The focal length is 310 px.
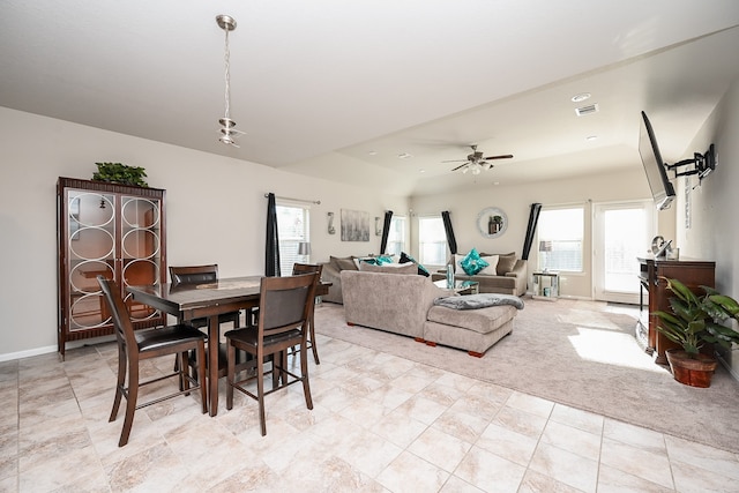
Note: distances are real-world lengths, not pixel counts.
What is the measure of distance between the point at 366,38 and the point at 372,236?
5.92 metres

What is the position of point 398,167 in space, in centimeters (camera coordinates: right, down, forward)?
(66, -176, 689)

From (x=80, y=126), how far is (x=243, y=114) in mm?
2001

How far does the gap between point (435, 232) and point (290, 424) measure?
24.4ft

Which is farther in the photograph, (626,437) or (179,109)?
(179,109)

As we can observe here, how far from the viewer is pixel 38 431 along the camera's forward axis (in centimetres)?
198

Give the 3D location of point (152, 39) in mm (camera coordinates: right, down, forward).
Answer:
(-1510, -1442, 2141)

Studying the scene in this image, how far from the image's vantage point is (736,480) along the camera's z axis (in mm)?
1534

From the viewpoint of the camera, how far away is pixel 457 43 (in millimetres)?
2191

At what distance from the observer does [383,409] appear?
2.22 meters

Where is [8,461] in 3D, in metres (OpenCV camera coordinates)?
(-2.01, 1.20, 1.71)

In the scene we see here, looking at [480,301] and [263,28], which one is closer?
[263,28]

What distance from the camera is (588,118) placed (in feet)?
13.2

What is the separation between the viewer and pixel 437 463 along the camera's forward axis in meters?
1.68

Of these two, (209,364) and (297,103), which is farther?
(297,103)

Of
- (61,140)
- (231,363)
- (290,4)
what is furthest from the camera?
(61,140)

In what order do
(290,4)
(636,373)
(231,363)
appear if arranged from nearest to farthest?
(290,4) < (231,363) < (636,373)

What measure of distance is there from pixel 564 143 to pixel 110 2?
19.0 ft

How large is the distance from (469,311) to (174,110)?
3.81m

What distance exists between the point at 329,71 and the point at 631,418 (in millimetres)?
3400

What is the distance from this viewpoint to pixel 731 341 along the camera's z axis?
7.55ft

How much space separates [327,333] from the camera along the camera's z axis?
13.6 feet

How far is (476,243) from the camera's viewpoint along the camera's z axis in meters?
7.95
